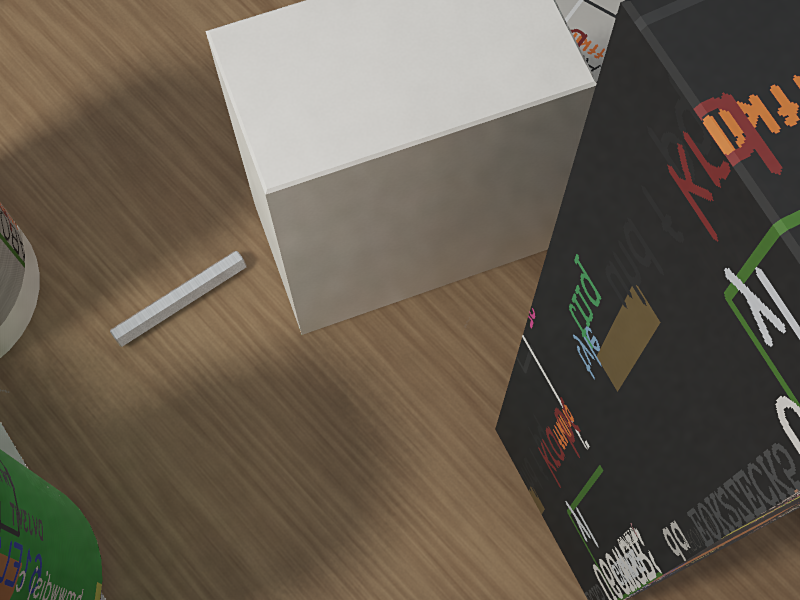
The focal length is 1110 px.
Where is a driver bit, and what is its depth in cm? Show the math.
Location: (178, 298)
Opposite edges: (115, 338), (241, 258)
Apparent span = √((241 - 115)² + (338 - 258)²) = 149 px
True span ≈ 4.6 cm
Distance = focal length · true span / apparent span = 1110 · 4.6 / 149 = 34.3 cm
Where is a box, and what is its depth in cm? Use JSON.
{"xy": [402, 140], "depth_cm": 26.5}
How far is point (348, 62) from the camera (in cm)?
27.3
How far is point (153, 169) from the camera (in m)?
0.375
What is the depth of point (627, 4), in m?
0.141
